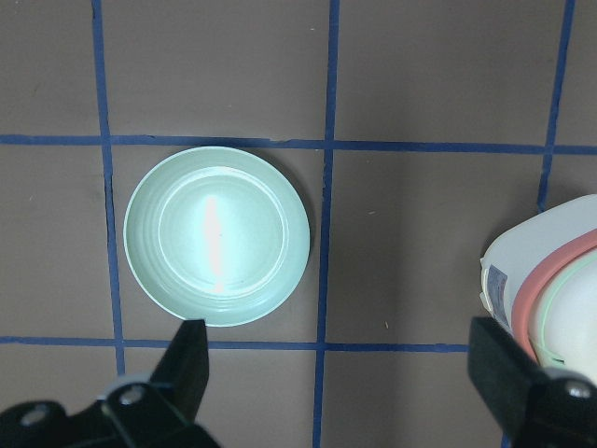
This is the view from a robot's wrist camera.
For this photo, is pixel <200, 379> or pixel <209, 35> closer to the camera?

Pixel <200, 379>.

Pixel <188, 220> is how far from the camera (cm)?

48.2 cm.

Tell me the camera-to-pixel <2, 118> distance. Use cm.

46.9 cm.

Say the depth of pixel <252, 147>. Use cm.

47.5 cm.

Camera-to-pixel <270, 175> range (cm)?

47.4 cm.

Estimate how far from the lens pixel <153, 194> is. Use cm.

47.5 cm.

